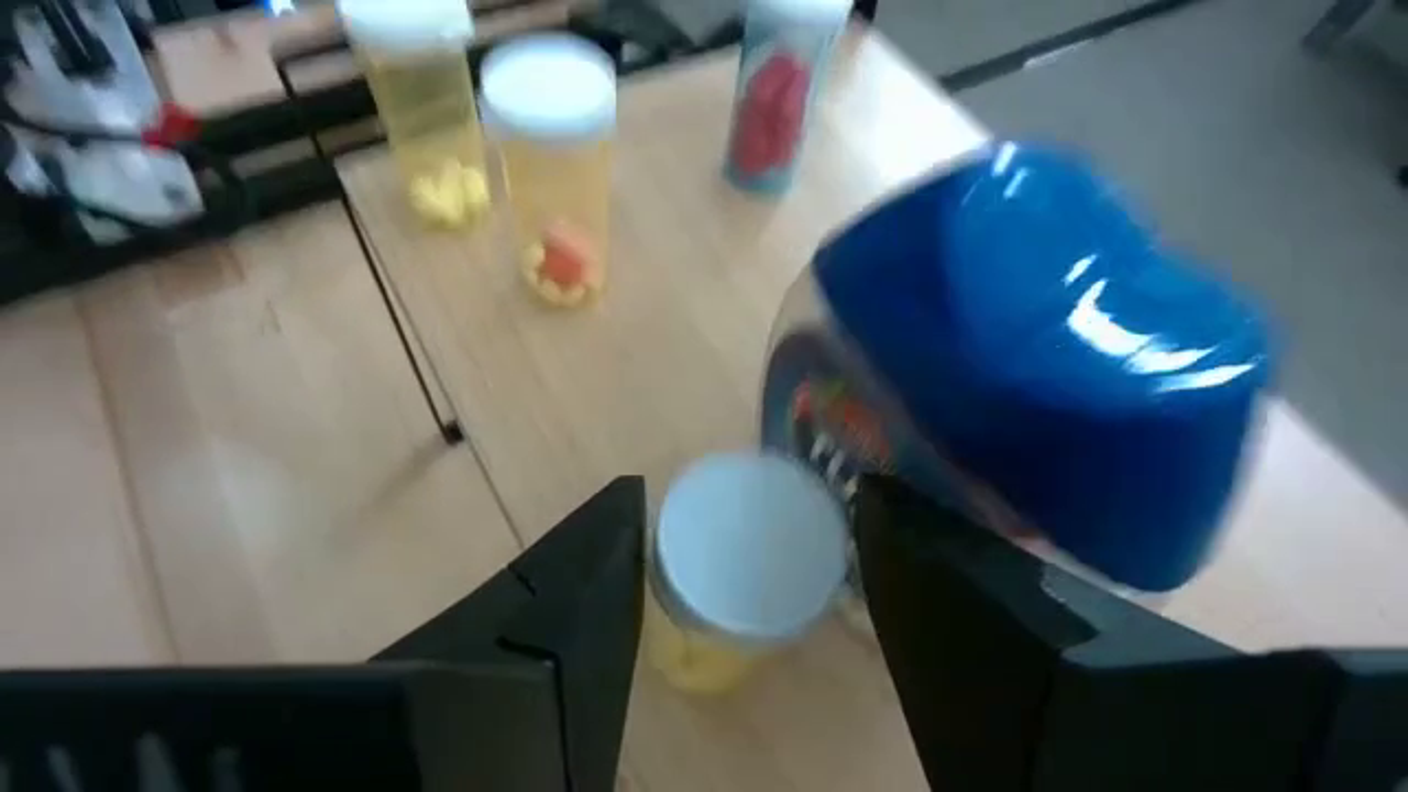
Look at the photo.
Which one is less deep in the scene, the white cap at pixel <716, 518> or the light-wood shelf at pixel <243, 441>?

The white cap, I think.

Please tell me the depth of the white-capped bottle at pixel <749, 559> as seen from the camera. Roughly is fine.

Looks like 10 centimetres.

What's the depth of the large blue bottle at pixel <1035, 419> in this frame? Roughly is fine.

Depth: 8 centimetres.

